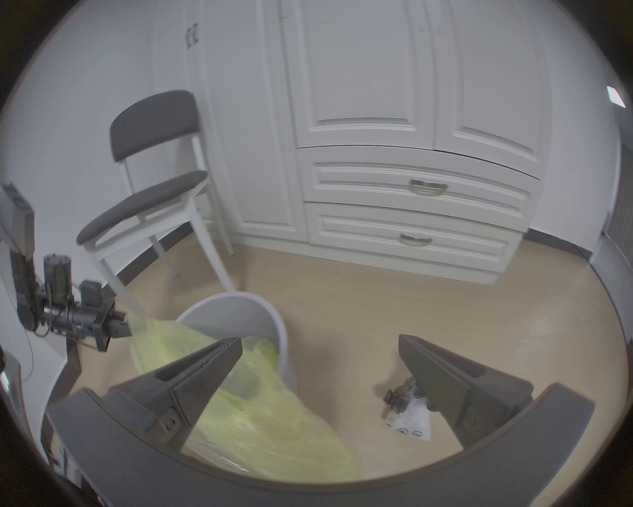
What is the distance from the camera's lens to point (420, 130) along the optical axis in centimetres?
34.0

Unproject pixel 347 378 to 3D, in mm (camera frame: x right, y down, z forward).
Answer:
(77, 306, 362)

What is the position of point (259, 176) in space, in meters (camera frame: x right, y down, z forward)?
(-0.213, -0.290, 0.591)

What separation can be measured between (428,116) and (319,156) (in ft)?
1.068

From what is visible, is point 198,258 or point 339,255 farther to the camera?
point 198,258

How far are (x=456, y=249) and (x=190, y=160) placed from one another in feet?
3.864

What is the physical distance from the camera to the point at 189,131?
45.8 centimetres

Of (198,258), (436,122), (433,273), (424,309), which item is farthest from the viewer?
(198,258)

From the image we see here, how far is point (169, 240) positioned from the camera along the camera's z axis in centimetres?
94.4

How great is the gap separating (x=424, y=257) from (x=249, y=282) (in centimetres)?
67.5

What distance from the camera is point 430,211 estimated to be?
0.449 meters

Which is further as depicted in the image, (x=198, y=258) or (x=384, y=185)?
(x=198, y=258)

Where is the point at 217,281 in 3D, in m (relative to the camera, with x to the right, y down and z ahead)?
(-0.432, 0.120, 0.678)

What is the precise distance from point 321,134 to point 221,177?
18.95 inches

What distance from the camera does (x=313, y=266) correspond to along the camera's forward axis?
714 millimetres

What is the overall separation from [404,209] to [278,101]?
51.0 cm

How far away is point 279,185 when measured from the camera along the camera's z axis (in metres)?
0.587

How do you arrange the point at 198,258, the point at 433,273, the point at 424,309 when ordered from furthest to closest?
1. the point at 198,258
2. the point at 433,273
3. the point at 424,309

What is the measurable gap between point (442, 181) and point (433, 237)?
0.608 ft

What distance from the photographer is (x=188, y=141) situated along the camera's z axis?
57.3 centimetres

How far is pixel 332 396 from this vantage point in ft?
1.082

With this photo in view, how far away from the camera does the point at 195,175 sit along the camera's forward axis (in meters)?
0.383

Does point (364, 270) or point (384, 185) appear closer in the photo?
point (384, 185)
